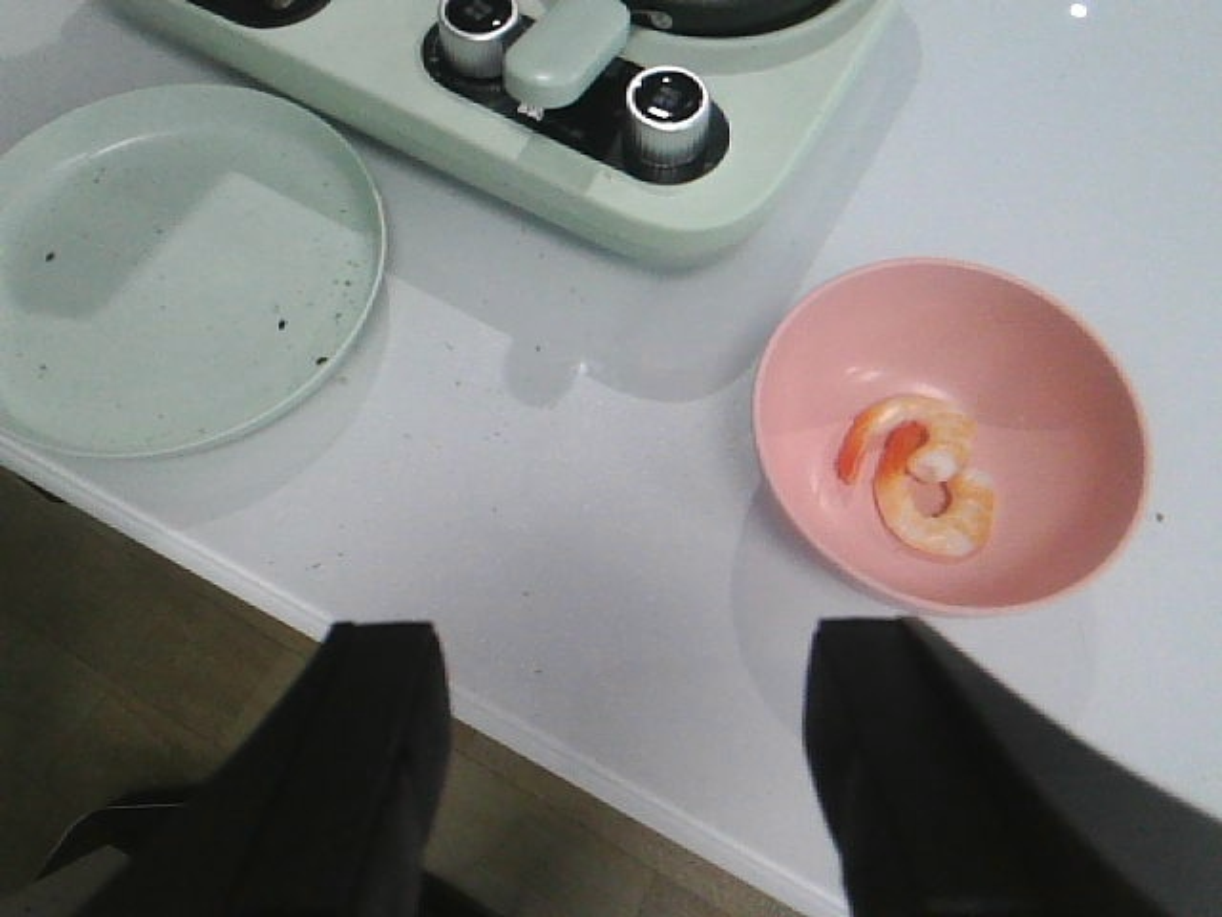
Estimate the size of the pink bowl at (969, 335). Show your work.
Actual size ≈ 13.2 cm
Edges: (809, 296), (1089, 575)
Size in pixels = √((1089 - 809)² + (575 - 296)²) = 395 px
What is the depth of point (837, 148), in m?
0.450
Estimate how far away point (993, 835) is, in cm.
7.6
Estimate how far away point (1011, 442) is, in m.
0.366
